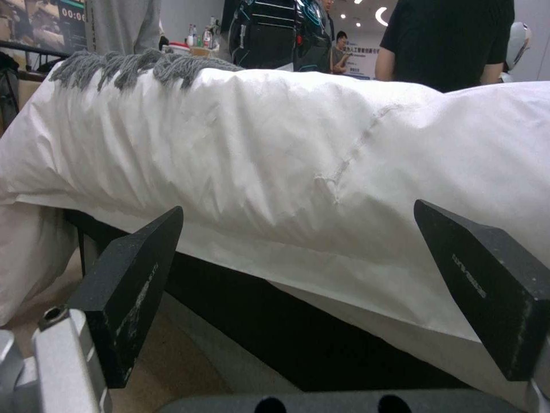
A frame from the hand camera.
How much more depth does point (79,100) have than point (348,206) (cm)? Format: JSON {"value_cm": 30.4}
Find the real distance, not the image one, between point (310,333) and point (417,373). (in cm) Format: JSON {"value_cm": 14.1}
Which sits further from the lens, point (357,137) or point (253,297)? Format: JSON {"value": "point (253,297)"}
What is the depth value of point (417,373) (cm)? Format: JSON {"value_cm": 32.4}
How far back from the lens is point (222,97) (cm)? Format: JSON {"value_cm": 37.2}
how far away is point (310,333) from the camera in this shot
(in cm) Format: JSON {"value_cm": 40.2}
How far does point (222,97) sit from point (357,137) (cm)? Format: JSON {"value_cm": 19.2}
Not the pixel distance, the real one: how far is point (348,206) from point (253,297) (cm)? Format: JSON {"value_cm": 24.1}
